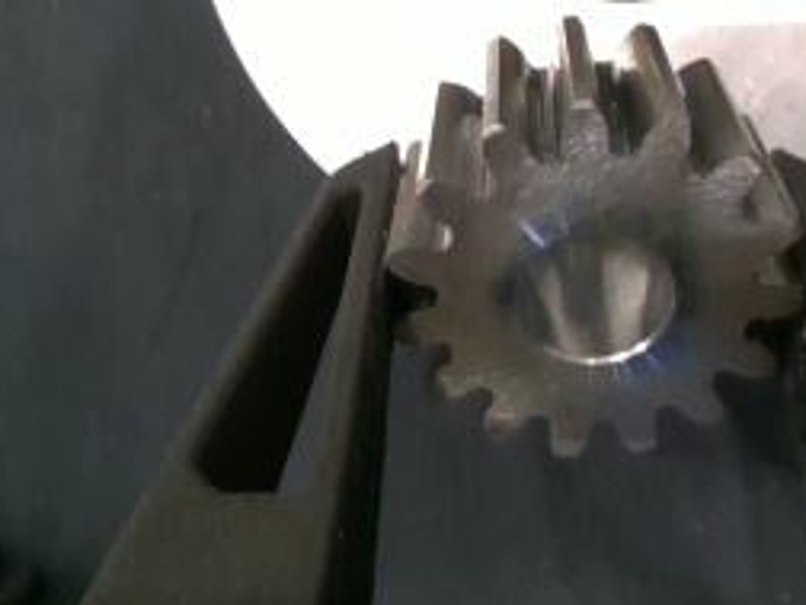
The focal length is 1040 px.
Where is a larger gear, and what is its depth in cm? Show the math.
Pixel: (596, 222)
Endpoints: (490, 54), (676, 408)
Size in pixels = √((676 - 490)² + (408 - 54)²) = 400 px
Actual size ≈ 4.2 cm
Depth = focal length · actual size / size in pixels = 1040 · 4.2 / 400 = 10.9 cm
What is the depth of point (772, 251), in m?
0.10
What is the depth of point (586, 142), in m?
0.10
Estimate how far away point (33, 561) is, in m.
0.19
